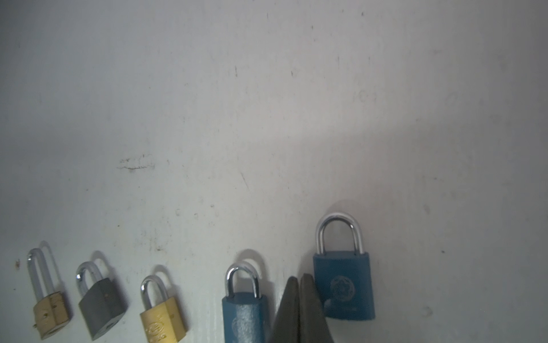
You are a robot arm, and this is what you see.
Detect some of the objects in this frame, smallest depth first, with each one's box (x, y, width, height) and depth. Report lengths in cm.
blue padlock: [313, 212, 62, 108]; 8.5 cm
blue padlock: [222, 261, 46, 82]; 9.9 cm
yellow brass padlock: [140, 275, 46, 68]; 11.8 cm
dark gray padlock: [76, 262, 50, 78]; 13.6 cm

